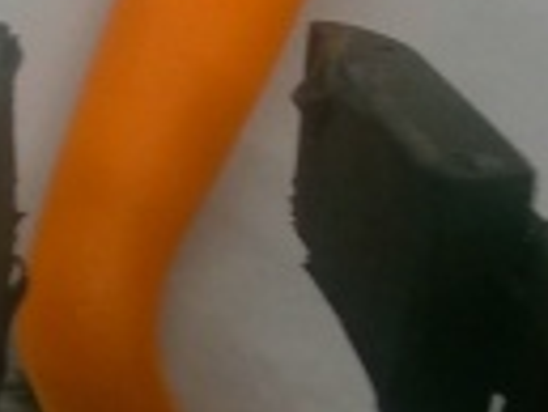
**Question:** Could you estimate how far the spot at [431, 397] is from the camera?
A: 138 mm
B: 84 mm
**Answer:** B

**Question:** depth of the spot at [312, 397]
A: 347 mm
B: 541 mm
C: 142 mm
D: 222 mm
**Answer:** C

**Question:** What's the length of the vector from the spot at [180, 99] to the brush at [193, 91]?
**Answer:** 2 mm.

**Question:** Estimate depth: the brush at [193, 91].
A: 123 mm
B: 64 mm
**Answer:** A

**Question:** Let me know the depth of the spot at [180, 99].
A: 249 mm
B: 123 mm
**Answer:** B

